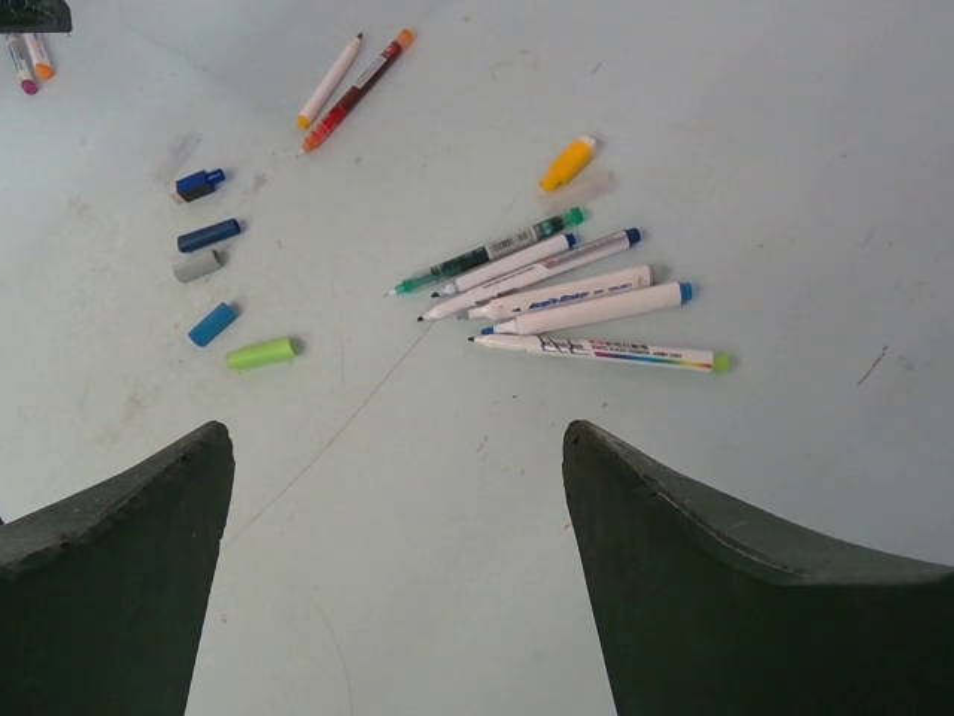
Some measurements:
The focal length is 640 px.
Numbering them 1 and 2 from the right in this photo, which gets number 1, the white pen at pixel (x=671, y=294) or the green cap at pixel (x=273, y=351)?
a) the white pen b) the green cap
a)
If the photo is rotated 90 degrees clockwise, which ends up farther left: the white pen at pixel (x=671, y=294) or the red pen at pixel (x=355, y=93)?
a) the red pen b) the white pen
b)
If the arm slides the white pen at pixel (x=671, y=294) to the right in the image, does that move it away from or toward the green cap at pixel (x=273, y=351)?
a) away from b) toward
a)
